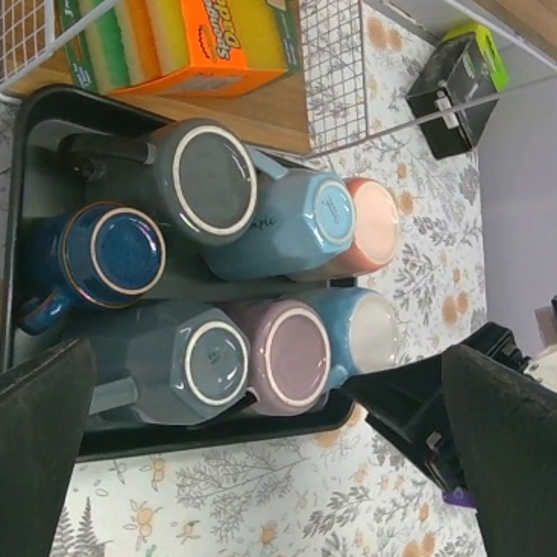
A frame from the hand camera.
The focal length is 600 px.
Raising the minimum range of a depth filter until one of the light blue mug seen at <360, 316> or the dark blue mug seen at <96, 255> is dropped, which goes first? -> the dark blue mug
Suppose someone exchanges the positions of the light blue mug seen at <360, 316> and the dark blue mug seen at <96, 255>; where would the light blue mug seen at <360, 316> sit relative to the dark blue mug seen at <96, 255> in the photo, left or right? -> left
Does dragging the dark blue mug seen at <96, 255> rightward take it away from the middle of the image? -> no
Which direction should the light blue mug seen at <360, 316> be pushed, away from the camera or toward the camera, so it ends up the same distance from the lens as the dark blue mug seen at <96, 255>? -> toward the camera
